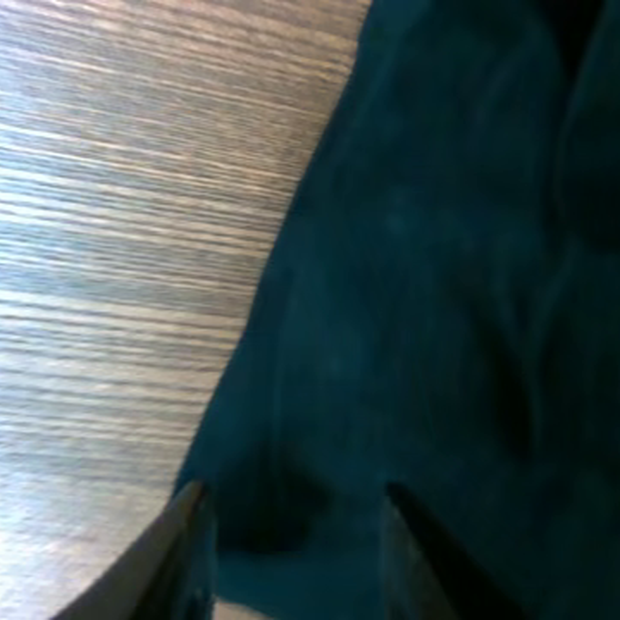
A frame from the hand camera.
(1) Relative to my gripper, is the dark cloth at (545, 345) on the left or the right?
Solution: Right
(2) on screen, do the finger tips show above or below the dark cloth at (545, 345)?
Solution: Below
